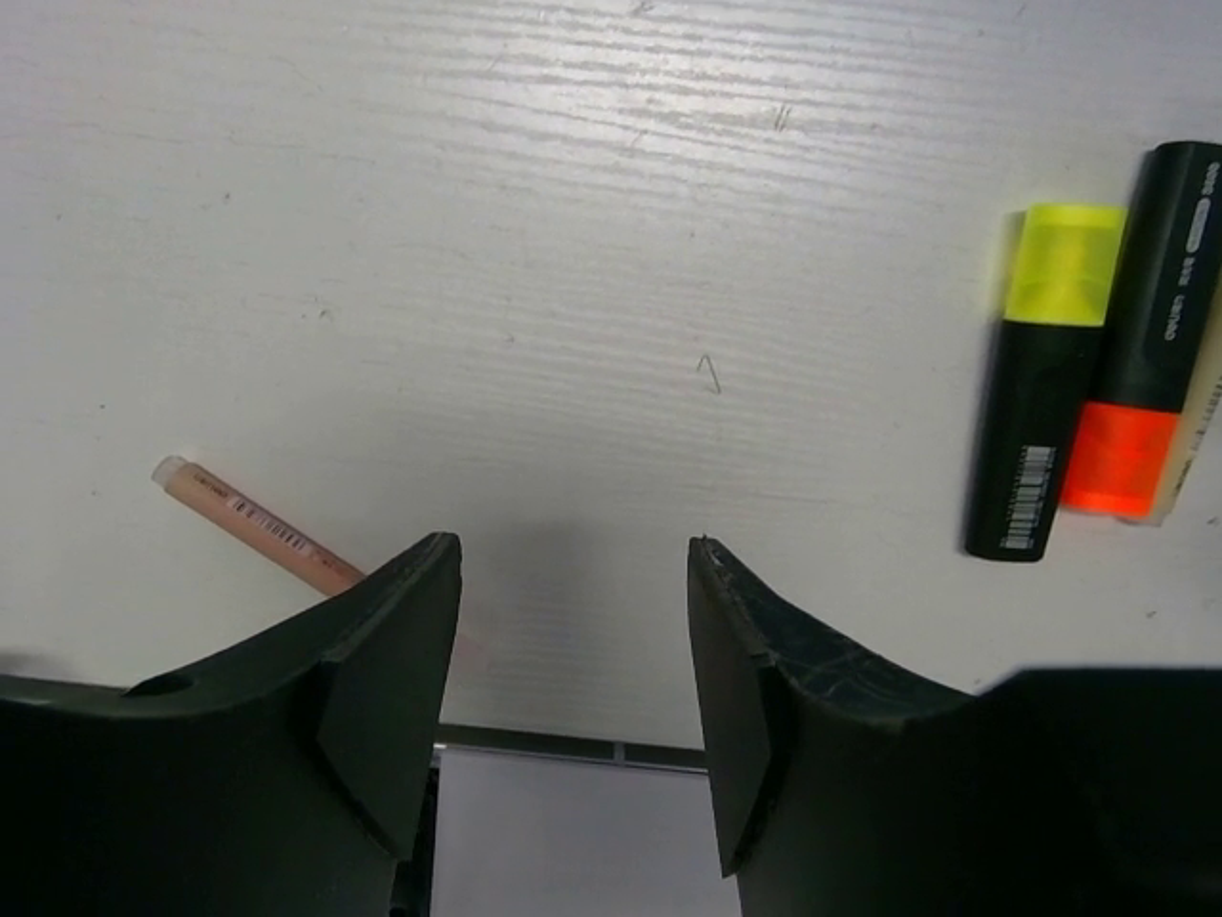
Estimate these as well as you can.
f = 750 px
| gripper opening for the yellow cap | 26 millimetres. |
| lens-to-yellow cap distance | 204 millimetres. |
